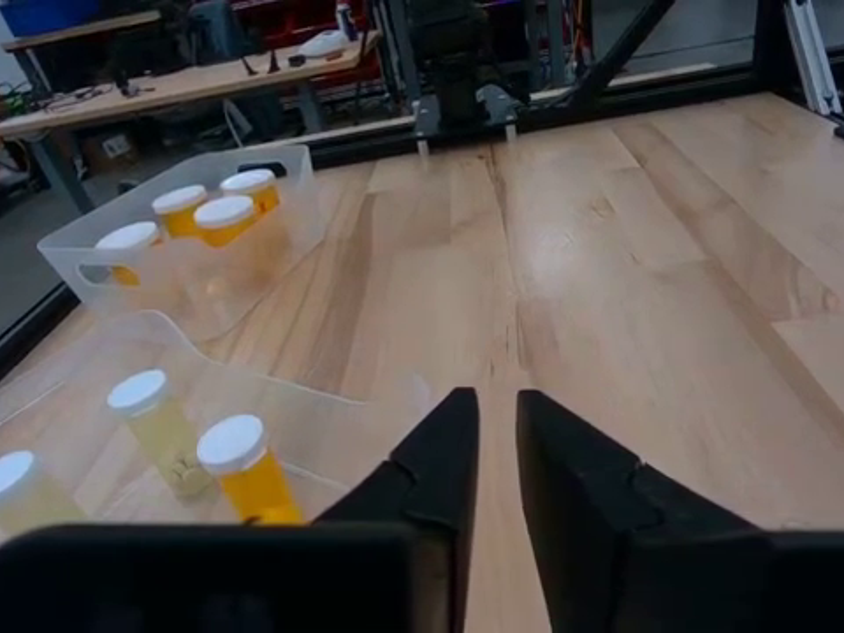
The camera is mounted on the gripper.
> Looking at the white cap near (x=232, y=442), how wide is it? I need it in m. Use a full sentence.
Side to side, the width of the white cap near (x=232, y=442) is about 0.026 m.
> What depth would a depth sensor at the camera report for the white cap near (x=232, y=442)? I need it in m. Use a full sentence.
The z-distance from the camera to the white cap near (x=232, y=442) is 0.220 m.
